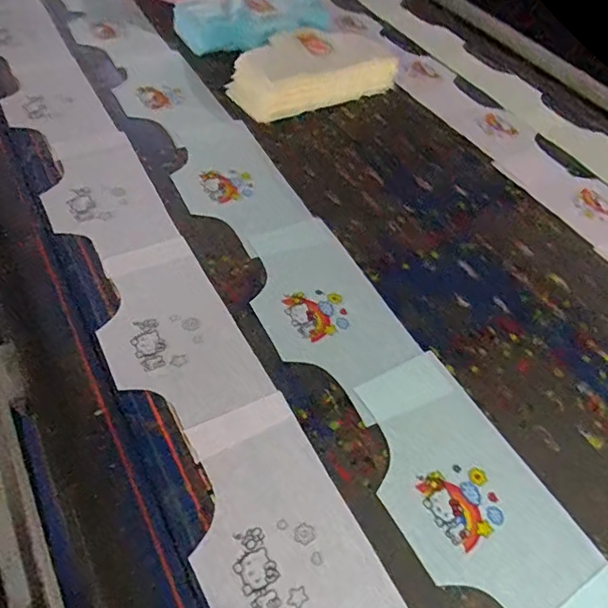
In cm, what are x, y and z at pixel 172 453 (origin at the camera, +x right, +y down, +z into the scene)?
(-13.3, 15.1, 53.3)

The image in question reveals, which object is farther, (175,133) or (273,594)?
(175,133)

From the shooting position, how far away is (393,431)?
0.578m

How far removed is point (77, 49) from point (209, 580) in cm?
94.8

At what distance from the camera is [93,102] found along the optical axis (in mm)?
891

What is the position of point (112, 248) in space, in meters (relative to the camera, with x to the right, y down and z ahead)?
(-0.250, -0.072, 0.689)

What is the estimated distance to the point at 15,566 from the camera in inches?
17.89

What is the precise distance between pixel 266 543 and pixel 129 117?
72.0 centimetres

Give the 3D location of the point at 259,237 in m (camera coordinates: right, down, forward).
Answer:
(-0.063, -0.094, 0.743)

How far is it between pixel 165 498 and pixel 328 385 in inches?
8.35

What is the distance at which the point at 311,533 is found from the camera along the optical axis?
502mm

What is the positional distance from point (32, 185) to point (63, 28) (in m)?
0.444

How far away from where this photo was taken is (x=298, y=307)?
67.4 centimetres

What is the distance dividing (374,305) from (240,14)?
700 millimetres

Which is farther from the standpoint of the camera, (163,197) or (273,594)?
(163,197)

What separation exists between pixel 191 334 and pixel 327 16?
0.870m

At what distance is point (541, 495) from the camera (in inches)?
21.79

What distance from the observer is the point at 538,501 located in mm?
549

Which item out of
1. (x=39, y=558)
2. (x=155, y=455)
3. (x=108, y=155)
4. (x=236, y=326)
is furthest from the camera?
(x=108, y=155)

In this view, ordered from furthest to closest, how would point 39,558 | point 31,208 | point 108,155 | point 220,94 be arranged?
1. point 220,94
2. point 108,155
3. point 31,208
4. point 39,558

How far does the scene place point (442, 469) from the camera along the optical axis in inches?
21.97

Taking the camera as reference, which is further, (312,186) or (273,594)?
(312,186)

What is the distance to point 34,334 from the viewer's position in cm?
61.9
